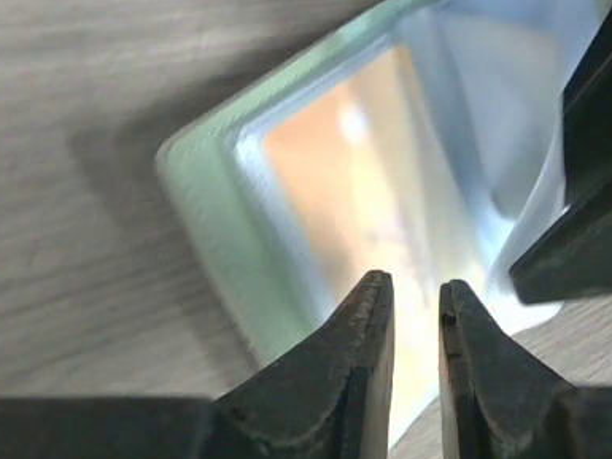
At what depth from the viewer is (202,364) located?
0.175 metres

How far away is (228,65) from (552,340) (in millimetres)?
152

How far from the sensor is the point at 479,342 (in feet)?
0.324

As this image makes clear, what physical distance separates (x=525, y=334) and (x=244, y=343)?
105 mm

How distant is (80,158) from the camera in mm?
152

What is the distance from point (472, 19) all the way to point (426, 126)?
34mm

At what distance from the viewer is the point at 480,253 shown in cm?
19.9

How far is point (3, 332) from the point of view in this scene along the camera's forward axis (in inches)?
6.00

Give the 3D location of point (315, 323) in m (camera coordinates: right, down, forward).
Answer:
(0.003, 0.022, 0.166)

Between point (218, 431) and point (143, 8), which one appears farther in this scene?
point (143, 8)

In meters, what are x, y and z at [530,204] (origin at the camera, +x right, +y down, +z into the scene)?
(0.064, -0.007, 0.189)

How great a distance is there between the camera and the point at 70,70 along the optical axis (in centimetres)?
14.8

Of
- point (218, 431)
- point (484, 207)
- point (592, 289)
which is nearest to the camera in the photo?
point (218, 431)

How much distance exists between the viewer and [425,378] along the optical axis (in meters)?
0.197

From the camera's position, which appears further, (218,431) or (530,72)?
(530,72)

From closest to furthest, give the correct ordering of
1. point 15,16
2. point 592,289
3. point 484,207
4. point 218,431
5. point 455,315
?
point 218,431, point 455,315, point 15,16, point 592,289, point 484,207

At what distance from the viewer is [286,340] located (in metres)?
0.167

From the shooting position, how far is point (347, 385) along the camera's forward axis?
0.283ft

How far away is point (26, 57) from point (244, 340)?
3.19 inches

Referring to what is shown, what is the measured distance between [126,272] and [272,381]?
0.082m

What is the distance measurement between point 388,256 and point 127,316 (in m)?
0.063

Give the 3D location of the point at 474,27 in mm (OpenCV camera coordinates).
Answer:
(47, -56, 185)
